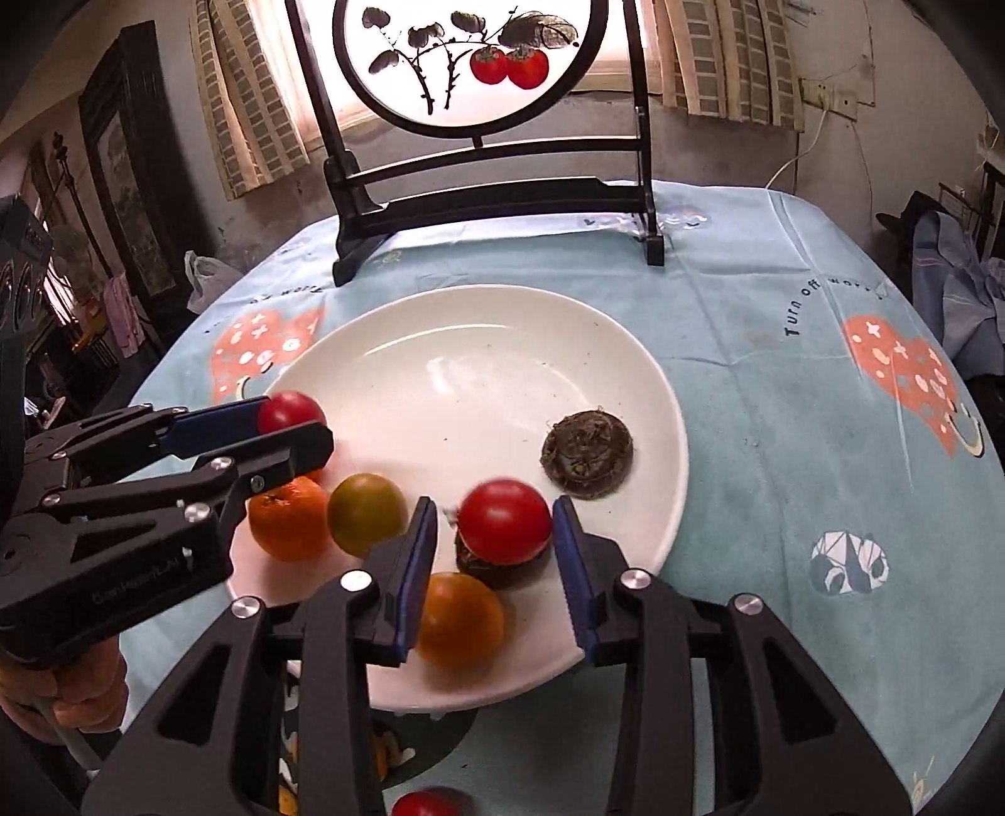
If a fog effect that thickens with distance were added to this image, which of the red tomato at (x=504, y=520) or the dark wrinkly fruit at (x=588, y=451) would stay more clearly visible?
the red tomato
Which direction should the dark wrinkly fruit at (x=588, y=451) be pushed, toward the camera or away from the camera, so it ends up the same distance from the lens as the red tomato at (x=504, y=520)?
toward the camera
